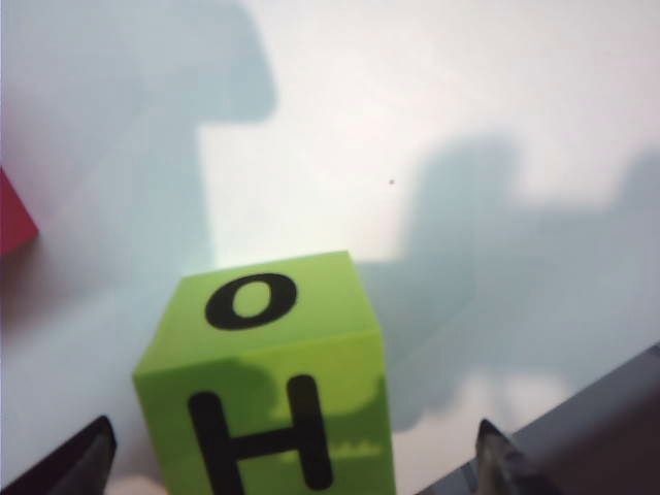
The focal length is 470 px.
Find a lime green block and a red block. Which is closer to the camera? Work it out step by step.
Lime green block: pixel (260, 373), depth: about 9.7 cm
Red block: pixel (17, 227), depth: about 12.2 cm
Comparison: 9.7 < 12.2
Answer: lime green block
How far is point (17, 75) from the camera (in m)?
0.117
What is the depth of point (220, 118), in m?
0.126
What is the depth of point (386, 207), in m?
0.139
